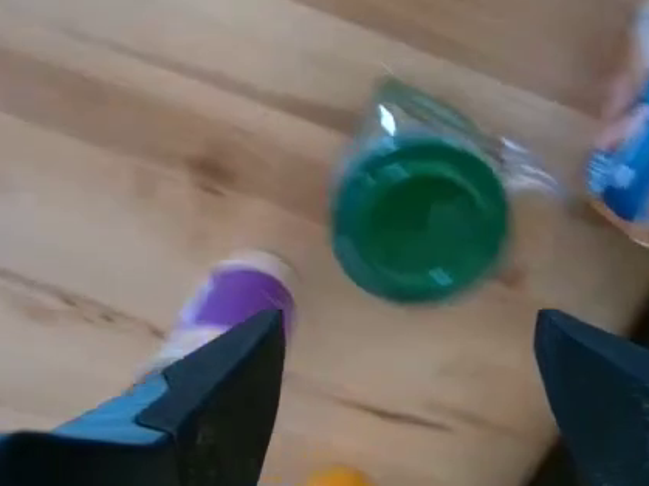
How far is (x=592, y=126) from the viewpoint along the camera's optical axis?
8.21 inches

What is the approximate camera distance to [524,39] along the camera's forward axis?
0.199 meters

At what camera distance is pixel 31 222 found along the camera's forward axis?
0.257m

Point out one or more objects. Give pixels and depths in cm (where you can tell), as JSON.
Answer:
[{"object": "purple-labelled jar", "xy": [237, 297], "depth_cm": 20.6}, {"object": "green-lidded jar", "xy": [420, 220]}]

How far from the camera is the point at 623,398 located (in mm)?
72

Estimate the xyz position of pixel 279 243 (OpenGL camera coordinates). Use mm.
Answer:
(-21, 0, -247)

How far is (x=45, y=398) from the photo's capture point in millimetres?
303

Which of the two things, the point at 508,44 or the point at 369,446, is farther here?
the point at 369,446

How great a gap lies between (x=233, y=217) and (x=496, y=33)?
14.2 cm

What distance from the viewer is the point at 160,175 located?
0.787 ft

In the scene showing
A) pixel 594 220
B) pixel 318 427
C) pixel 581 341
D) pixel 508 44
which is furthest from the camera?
pixel 318 427

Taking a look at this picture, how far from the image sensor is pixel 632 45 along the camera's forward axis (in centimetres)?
18.9

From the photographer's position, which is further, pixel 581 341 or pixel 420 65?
pixel 420 65

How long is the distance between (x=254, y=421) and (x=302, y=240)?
0.161m

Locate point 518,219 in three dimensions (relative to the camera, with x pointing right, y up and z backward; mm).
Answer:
(91, 11, -230)

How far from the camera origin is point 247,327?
0.097 meters

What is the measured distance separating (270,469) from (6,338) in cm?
16.7

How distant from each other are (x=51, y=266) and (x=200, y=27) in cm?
14.5
